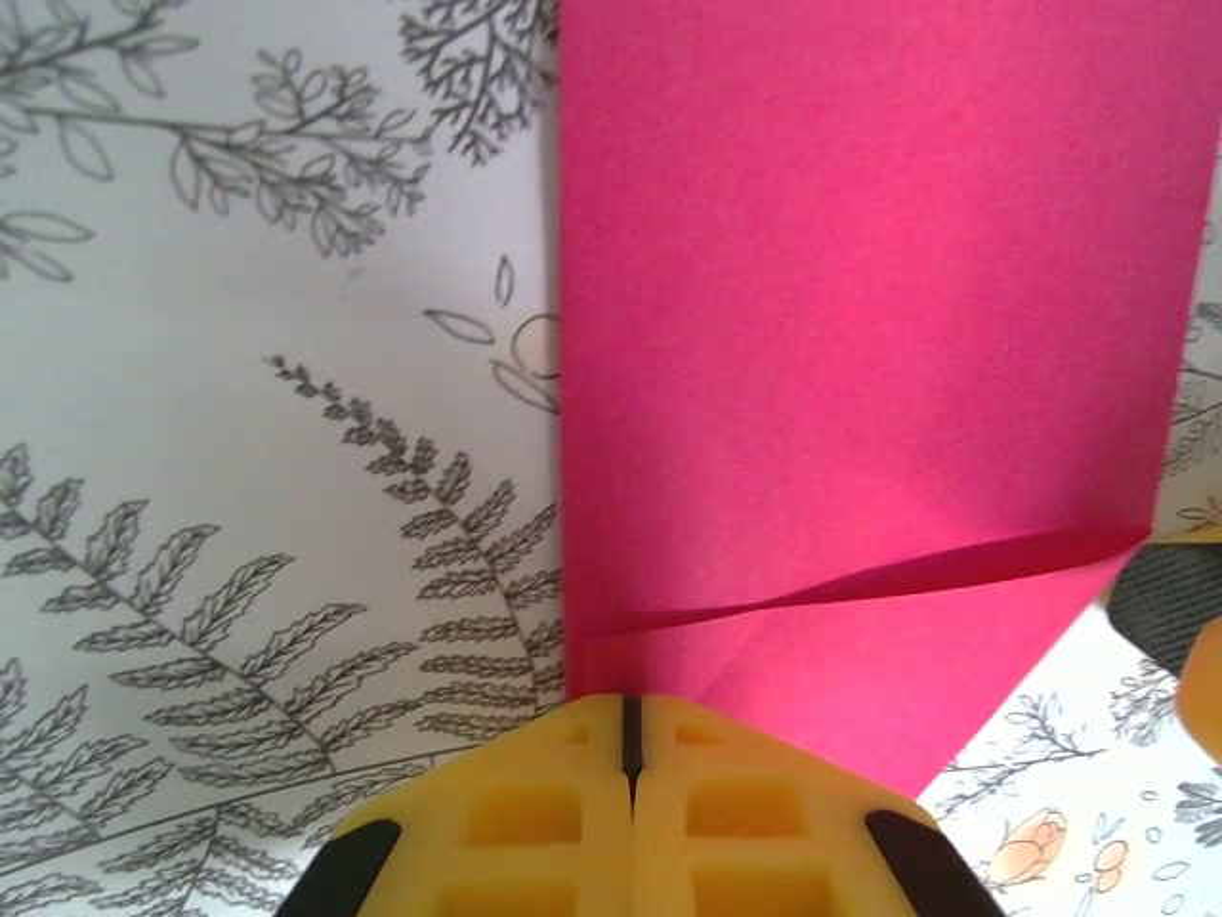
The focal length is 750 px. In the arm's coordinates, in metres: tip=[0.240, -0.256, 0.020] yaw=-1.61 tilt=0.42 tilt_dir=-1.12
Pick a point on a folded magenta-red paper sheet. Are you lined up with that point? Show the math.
Folded magenta-red paper sheet: pixel (860, 344)
Where the gripper would land: (615, 707)
Gap right in the picture ≈ 0.033 m
Gap up in the picture ≈ 0.046 m
Picture right, in the arm's axes = (cos(yaw), sin(yaw)) = (cos(-1.61), sin(-1.61)) = (-0.039, -0.999)
Picture up, in the arm's axes = (-sin(yaw), cos(yaw)) = (0.999, -0.039)
Move = gap right × picture right + gap up × picture up = 0.033 × (-0.039, -0.999) + 0.046 × (0.999, -0.039) = (0.045, -0.035) m
Goal = tip + move = (0.240, -0.256) + (0.045, -0.035) = (0.285, -0.291) m
Length of the move = √(0.045² + (-0.035)²) = 0.057 m
Lined up (within 0.02 m)? 0.057 ≥ 0.02, so no
